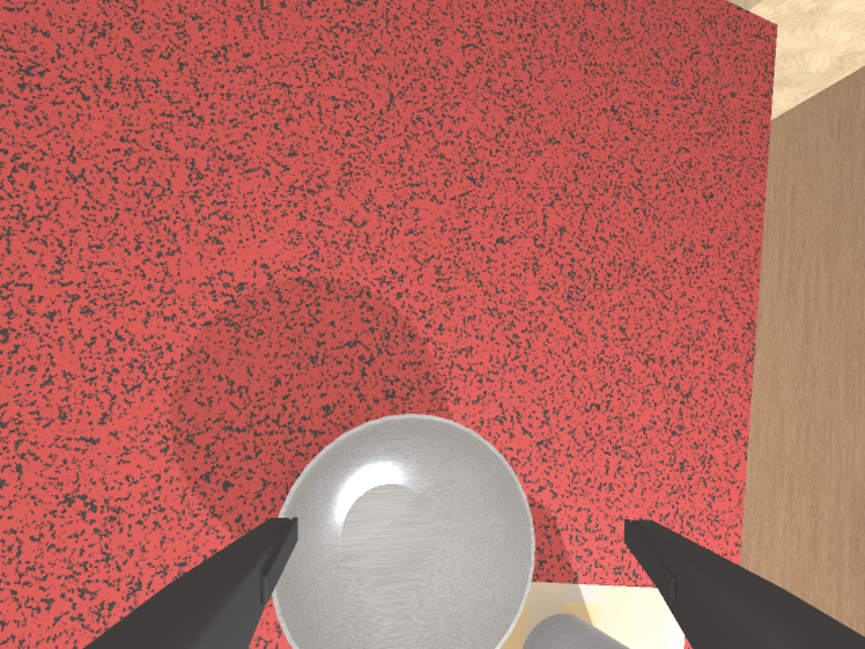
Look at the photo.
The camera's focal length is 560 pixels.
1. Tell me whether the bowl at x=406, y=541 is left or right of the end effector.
Left, I think.
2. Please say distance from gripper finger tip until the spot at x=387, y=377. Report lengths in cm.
34.5 cm away.
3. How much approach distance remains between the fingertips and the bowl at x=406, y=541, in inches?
About 12.1 in along the axis.
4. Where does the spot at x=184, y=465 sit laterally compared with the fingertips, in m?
Close to 0.196 m left.
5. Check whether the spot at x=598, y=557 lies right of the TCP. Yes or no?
yes
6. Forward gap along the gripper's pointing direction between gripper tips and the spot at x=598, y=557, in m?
0.354 m along the approach axis.
